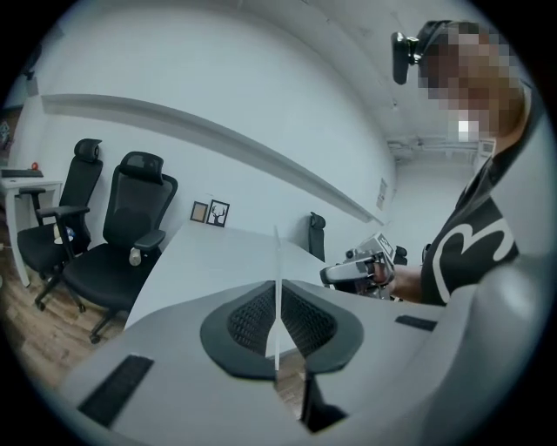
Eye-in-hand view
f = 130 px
* **dist the surface at <226, 226> to the surface at <230, 261> (centimetres):** 52.6
* **distant one of the surface at <306, 141>, the surface at <172, 250>:** surface at <306, 141>
* **the surface at <230, 261> depth (from camera) (centimetres):** 51.9
* **point-to-point distance the surface at <308, 105>–the surface at <172, 250> (centimetres):** 145.5
* **nearer to lens (the surface at <187, 293> / the surface at <226, 226>):** surface at <187, 293>
* **the surface at <323, 143> observed depth (centimetres):** 110.4
* **straight-line distance the surface at <187, 293> to the surface at <323, 143> (centimetres):** 140.8
* **depth to the surface at <308, 105> (centimetres):** 95.5
